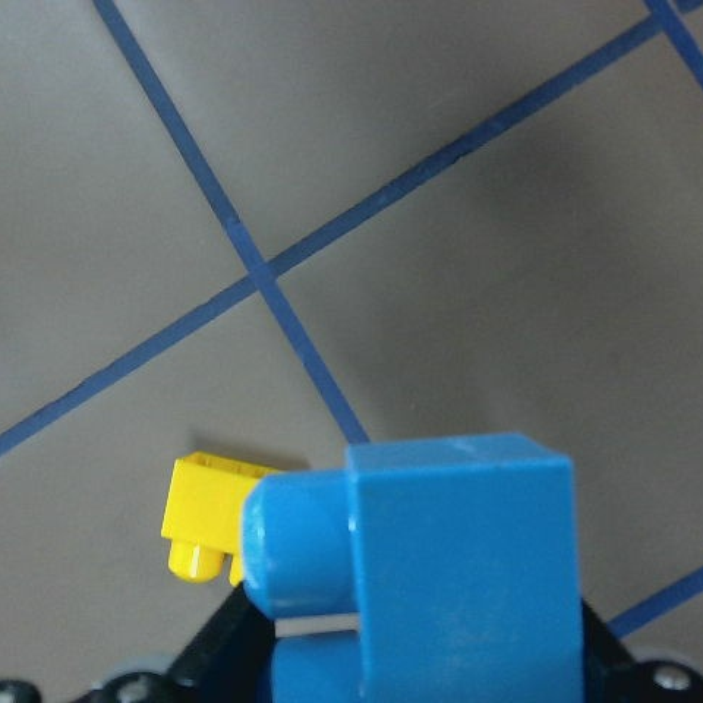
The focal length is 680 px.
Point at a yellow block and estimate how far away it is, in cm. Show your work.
Pixel: (210, 486)
Opposite edges: (200, 582), (228, 459)
Span in pixels = sqrt((228 - 200)^2 + (582 - 459)^2) = 126 px
Real span: about 6.0 cm
Depth = focal length * real span / span in pixels = 680 * 6.0 / 126 = 32.4 cm
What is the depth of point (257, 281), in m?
0.36
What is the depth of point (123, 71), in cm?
36.8
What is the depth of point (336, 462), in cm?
34.8
